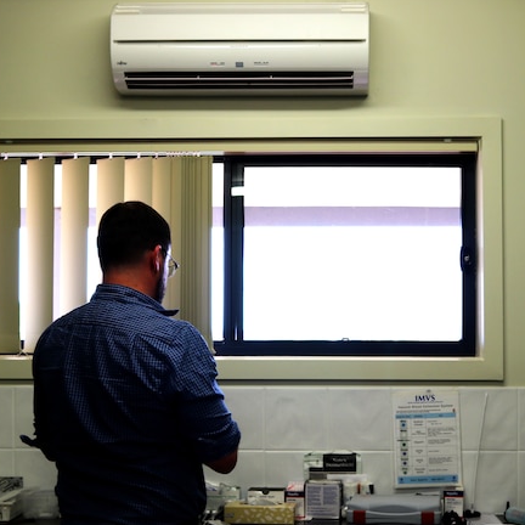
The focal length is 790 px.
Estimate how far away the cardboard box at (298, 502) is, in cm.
270.7
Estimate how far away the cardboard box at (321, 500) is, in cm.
270.1
